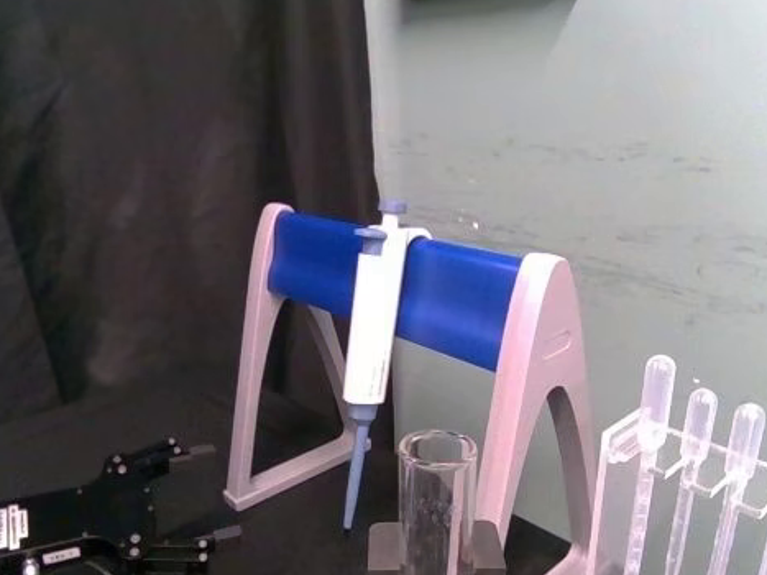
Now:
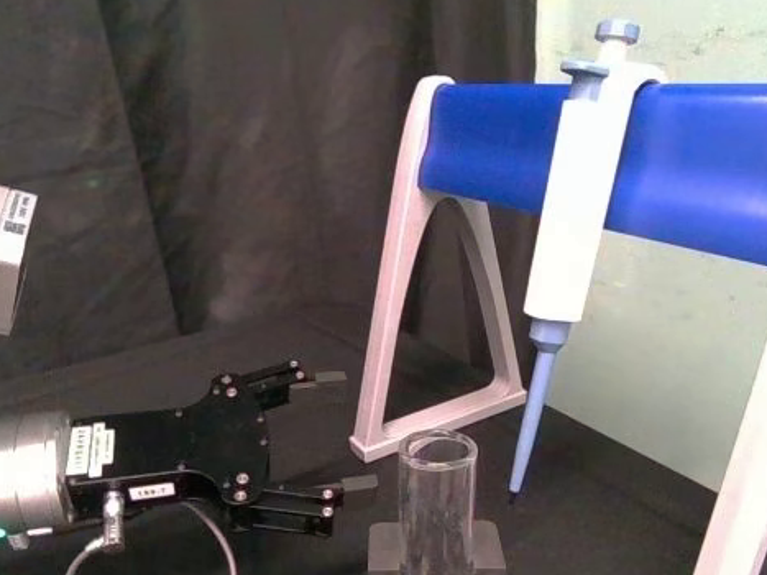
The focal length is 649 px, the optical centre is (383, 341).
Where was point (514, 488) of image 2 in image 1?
[347, 526]
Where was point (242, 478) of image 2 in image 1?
[135, 538]
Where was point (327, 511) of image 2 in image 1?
[203, 557]
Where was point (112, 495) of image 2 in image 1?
[29, 562]
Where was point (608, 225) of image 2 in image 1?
[398, 334]
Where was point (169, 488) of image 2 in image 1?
[76, 552]
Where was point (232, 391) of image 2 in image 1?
[122, 469]
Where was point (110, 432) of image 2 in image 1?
[24, 512]
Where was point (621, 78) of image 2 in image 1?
[396, 239]
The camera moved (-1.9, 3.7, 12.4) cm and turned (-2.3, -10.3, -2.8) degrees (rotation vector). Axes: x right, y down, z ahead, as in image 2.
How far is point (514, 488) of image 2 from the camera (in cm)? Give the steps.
Match in image 1: (347, 526)
Lens distortion: small
Corrected for the turn = (347, 526) rotated by (2.3, 10.3, 2.8) degrees = (455, 500)
Disparity in x = 455 - 514 = -59 px
Pixels from centre = 455 - 383 = 72 px
Depth = (focal length × move right - pixels from centre × move ahead) / disparity = (649 × (-1.9) - 72 × 12.4) / (-59) = (-1233.1 - 892.8) / (-59) = -2125.9 / (-59) = 36.0 cm
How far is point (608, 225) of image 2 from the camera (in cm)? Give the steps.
Match in image 1: (398, 334)
Lens distortion: small
Corrected for the turn = (398, 334) rotated by (2.3, 10.3, 2.8) degrees = (518, 311)
Disparity in x = 518 - 608 = -90 px
Pixels from centre = 518 - 383 = 135 px
Depth = (focal length × move right - pixels from centre × move ahead) / disparity = (649 × (-1.9) - 135 × 12.4) / (-90) = (-1233.1 - 1674) / (-90) = -2907.1 / (-90) = 32.3 cm
